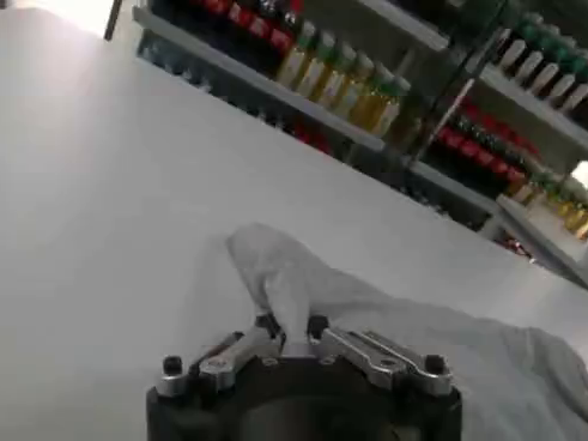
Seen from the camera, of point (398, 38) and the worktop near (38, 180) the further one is point (398, 38).
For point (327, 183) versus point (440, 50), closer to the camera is point (327, 183).
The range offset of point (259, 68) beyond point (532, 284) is 0.639m.
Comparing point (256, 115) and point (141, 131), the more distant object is point (256, 115).
